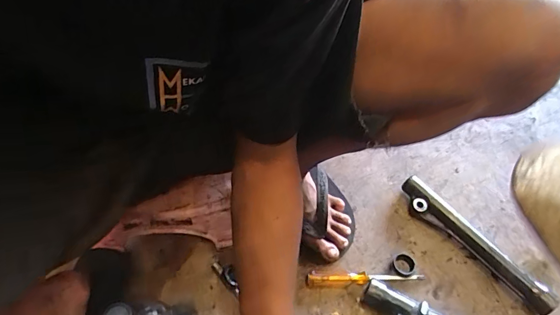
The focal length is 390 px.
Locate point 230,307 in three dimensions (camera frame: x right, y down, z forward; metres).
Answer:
(-0.077, 0.235, 0.626)

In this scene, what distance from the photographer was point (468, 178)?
2.423 ft

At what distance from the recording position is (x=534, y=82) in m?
0.328

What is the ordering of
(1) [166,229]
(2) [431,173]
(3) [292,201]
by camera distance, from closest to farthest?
(3) [292,201]
(1) [166,229]
(2) [431,173]

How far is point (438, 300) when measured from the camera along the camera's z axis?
2.082ft

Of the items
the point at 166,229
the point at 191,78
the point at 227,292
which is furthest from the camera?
the point at 227,292

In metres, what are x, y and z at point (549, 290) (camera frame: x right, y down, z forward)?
(0.415, 0.205, 0.593)

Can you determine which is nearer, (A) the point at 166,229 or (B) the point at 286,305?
(B) the point at 286,305

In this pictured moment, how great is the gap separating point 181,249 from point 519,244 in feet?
1.893

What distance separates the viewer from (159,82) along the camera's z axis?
12.48 inches

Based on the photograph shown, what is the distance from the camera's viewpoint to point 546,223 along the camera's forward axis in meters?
0.135

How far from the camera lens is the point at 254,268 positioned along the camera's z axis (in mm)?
385

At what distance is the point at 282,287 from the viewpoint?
0.366 meters

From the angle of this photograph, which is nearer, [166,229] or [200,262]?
[166,229]

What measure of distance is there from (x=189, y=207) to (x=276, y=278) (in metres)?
0.235

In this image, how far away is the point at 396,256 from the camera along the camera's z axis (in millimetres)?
665

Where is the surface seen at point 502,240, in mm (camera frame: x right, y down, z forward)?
(393, 146, 682)

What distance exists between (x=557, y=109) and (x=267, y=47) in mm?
849

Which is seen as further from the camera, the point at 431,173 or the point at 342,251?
the point at 431,173

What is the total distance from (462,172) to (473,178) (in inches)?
0.91

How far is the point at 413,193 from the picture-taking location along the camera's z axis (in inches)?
27.61

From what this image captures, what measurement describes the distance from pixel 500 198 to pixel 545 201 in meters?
0.645

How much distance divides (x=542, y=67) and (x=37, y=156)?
41.9cm
